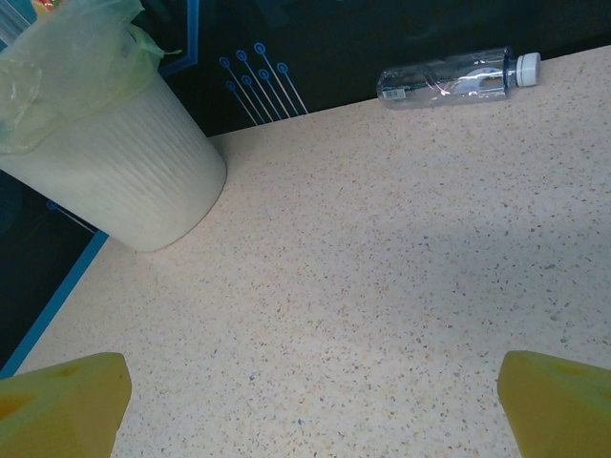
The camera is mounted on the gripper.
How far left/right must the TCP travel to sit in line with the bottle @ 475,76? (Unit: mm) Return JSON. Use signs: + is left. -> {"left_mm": -187}
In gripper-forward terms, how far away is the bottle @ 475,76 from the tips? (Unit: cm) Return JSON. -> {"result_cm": 38.5}
